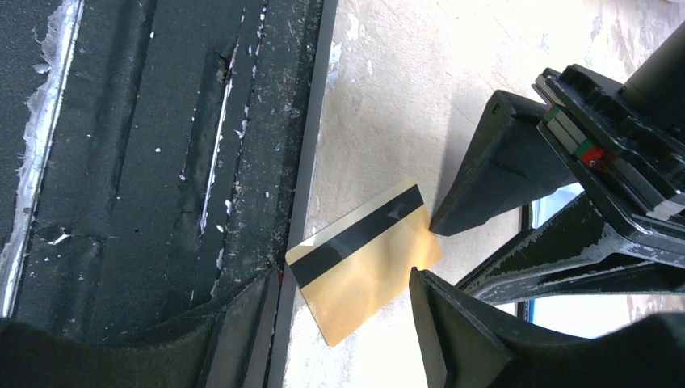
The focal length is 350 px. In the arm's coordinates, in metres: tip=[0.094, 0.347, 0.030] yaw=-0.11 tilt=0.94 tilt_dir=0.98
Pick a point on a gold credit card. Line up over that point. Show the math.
Gold credit card: at (350, 263)
Where the gripper would land: (320, 253)
Gap right in the picture ≈ 0.017 m
Gap up in the picture ≈ -0.006 m
Picture right, in the arm's axes = (cos(yaw), sin(yaw)) = (cos(-0.11), sin(-0.11)) = (0.994, -0.110)
Picture up, in the arm's axes = (-sin(yaw), cos(yaw)) = (0.110, 0.994)
Move = gap right * picture right + gap up * picture up = 0.017 * (0.994, -0.110) + (-0.006) * (0.110, 0.994) = (0.016, -0.008) m
Goal = tip + move = (0.094, 0.347) + (0.016, -0.008) = (0.110, 0.339) m
Distance to move = sqrt(0.016^2 + (-0.008)^2) = 0.018 m
Already lined up (within 0.02 m)? 0.018 < 0.02, so yes
